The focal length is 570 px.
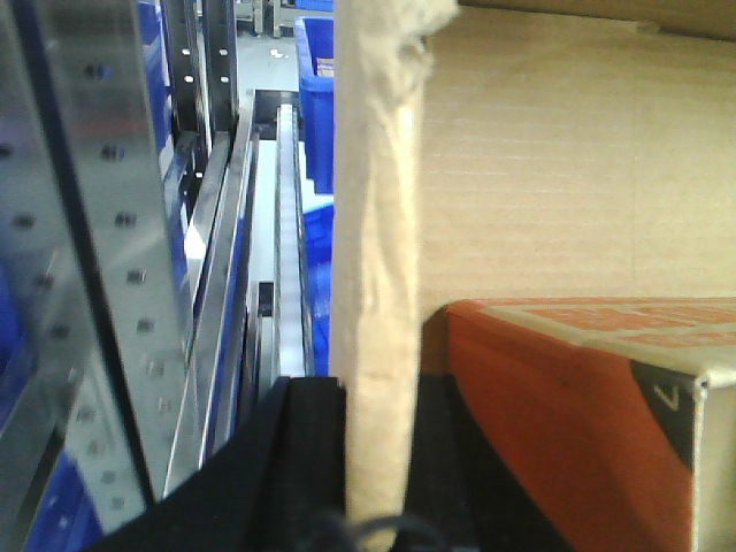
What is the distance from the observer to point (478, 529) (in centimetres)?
6.9

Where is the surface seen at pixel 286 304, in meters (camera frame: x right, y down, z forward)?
(-0.075, 0.059, 0.626)

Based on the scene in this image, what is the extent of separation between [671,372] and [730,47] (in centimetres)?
22.3

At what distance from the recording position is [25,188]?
1.022 ft

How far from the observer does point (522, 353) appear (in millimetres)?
173

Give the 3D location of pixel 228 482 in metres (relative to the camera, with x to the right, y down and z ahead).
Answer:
(-0.017, 0.031, 0.075)

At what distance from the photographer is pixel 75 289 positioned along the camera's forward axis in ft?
1.169

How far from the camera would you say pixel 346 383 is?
91mm

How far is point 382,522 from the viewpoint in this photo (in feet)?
0.244

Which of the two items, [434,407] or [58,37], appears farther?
[58,37]

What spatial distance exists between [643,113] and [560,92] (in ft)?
0.171

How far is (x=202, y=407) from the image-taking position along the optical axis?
44.8 cm

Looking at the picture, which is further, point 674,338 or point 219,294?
point 219,294

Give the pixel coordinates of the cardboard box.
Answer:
(380,230)

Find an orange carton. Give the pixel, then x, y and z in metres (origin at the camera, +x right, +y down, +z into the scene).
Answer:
[552,403], at (0.055, 0.042, 0.158)

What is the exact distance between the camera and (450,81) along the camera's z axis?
0.267 metres

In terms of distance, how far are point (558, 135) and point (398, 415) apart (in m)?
0.221

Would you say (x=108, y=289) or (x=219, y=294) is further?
(x=219, y=294)

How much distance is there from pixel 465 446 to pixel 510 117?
20.2 cm
